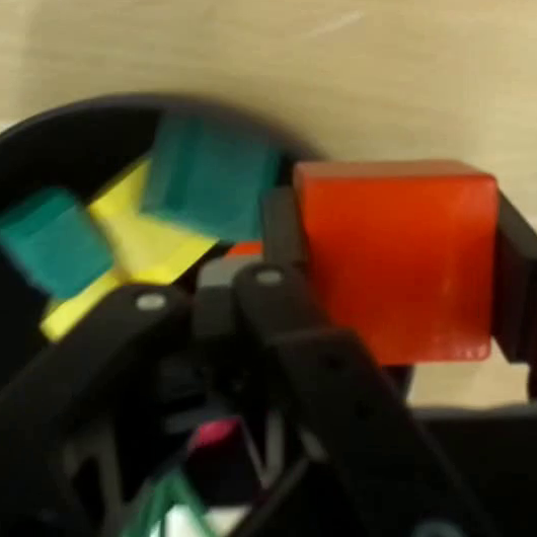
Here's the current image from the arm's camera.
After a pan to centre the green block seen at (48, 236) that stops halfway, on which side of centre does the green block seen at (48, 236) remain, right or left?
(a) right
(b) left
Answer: (b) left
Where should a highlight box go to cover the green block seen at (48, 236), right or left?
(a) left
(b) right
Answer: (a) left
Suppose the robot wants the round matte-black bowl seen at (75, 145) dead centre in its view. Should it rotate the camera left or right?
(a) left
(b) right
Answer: (a) left
